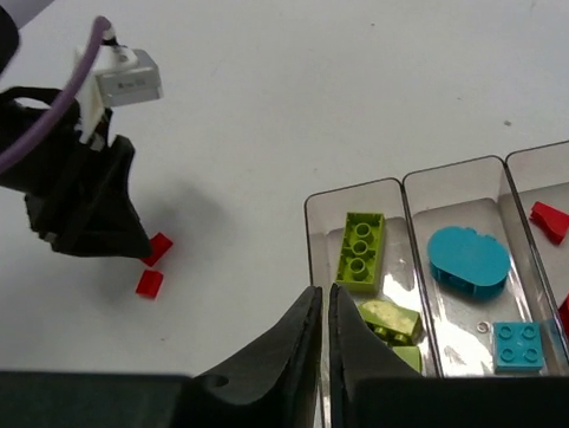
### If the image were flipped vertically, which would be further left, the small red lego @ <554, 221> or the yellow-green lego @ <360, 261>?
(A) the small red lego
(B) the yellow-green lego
B

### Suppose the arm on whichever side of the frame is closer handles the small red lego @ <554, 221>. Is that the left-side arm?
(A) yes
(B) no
B

